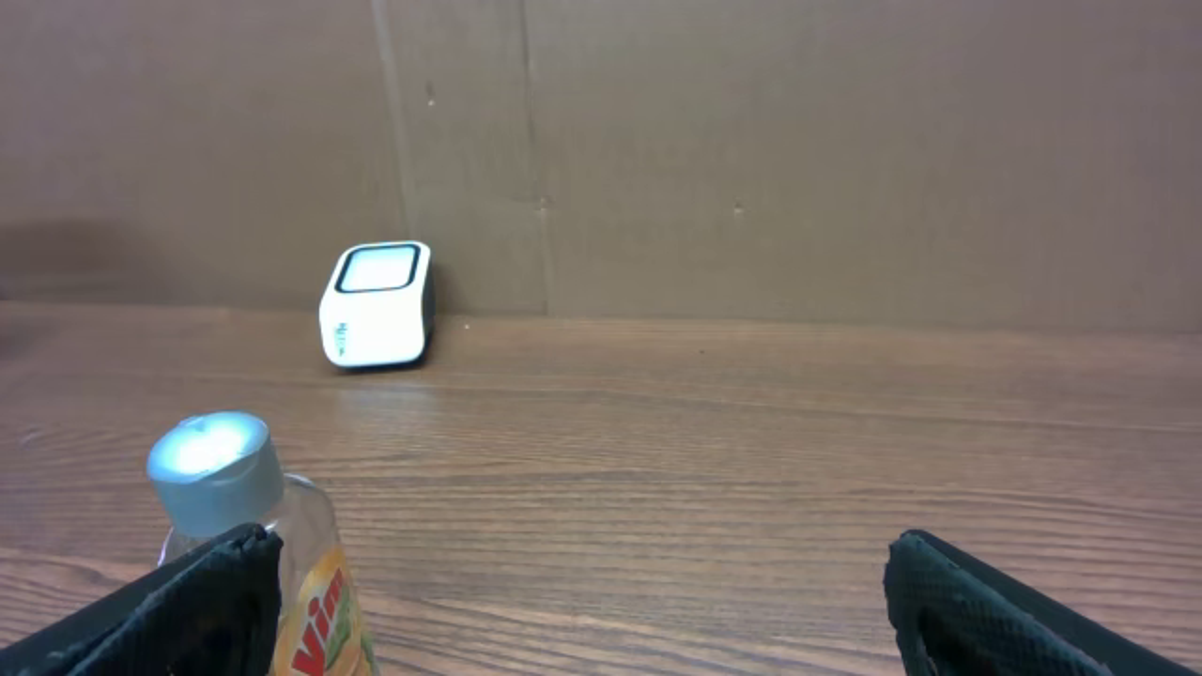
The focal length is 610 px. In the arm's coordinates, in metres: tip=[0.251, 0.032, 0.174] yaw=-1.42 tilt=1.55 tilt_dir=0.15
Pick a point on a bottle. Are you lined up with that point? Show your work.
Bottle: at (222, 485)
Going straight down, the gripper lands: below the image
Gap right in the image ≈ -0.106 m
Gap up in the image ≈ 0.063 m
Image right, in the arm's axes = (cos(yaw), sin(yaw)) = (cos(-1.42), sin(-1.42)) = (0.150, -0.989)
Image up, in the arm's axes = (-sin(yaw), cos(yaw)) = (0.989, 0.150)
Move = gap right · image right + gap up · image up = -0.106 · (0.150, -0.989) + 0.063 · (0.989, 0.150) = (0.046, 0.114) m
Goal = tip + move = (0.251, 0.032) + (0.046, 0.114) = (0.297, 0.146) m
Length of the move = √(0.046² + 0.114²) = 0.123 m
Lined up (within 0.02 m)? 0.123 ≥ 0.02, so no
